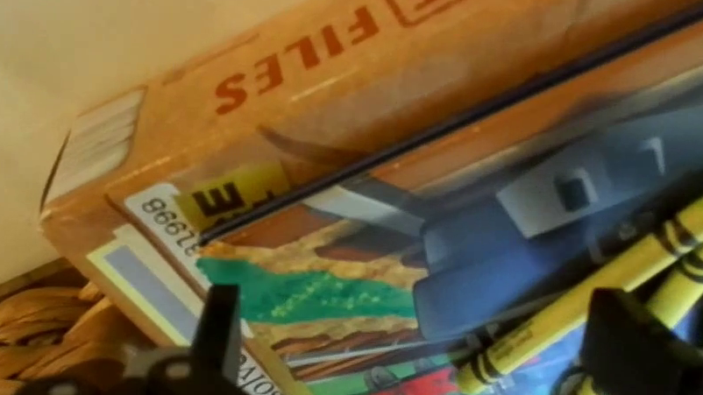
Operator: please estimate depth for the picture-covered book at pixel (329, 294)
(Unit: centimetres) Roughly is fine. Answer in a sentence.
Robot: The z-distance from the camera to the picture-covered book at pixel (329, 294) is 17 cm.
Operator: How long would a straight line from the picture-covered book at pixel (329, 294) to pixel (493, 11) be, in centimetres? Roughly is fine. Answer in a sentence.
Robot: The real-world distance between the picture-covered book at pixel (329, 294) and pixel (493, 11) is approximately 8 cm.
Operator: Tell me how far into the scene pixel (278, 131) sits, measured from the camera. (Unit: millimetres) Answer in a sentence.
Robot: Pixel (278, 131) appears at a camera distance of 144 mm.
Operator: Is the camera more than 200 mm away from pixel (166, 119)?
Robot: No
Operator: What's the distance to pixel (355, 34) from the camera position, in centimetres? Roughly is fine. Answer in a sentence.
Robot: Pixel (355, 34) lies at roughly 15 cm from the camera.
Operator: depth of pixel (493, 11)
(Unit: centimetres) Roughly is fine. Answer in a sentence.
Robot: Pixel (493, 11) sits 14 cm from the camera.
